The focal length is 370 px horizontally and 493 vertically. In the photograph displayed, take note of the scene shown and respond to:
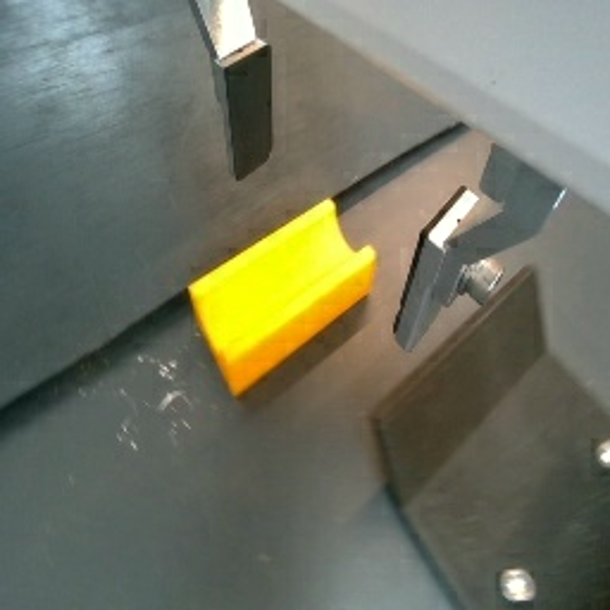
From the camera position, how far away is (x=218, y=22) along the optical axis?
0.13 m

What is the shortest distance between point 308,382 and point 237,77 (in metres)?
0.12

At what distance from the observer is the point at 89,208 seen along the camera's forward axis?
8.12 inches

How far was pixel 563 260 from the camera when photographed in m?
0.26

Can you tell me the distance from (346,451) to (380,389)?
0.113 feet

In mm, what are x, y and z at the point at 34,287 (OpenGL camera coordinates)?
(-140, 8, -196)

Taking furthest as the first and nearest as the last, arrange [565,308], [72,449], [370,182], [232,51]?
[370,182] → [565,308] → [72,449] → [232,51]

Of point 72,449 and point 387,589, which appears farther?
point 72,449

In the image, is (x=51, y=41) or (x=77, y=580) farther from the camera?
(x=51, y=41)

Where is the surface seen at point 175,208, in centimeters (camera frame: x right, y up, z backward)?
(-7.4, 4.5, -22.6)

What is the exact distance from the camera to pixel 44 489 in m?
0.18

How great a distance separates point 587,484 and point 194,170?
0.810ft

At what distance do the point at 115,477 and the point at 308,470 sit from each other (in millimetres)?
97

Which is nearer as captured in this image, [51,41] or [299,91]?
[51,41]

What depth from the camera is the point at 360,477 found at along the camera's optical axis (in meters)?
0.19

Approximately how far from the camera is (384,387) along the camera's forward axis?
21.2 centimetres

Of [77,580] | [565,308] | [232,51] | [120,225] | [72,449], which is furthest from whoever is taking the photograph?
[565,308]

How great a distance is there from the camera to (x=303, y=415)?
8.00 inches

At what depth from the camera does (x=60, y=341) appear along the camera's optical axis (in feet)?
0.66

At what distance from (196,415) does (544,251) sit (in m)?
0.25

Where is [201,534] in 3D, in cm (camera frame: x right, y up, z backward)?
(-4.5, -8.0, -17.5)

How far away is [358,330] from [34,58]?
21.0cm

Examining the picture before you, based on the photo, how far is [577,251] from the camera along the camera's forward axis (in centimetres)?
26.3
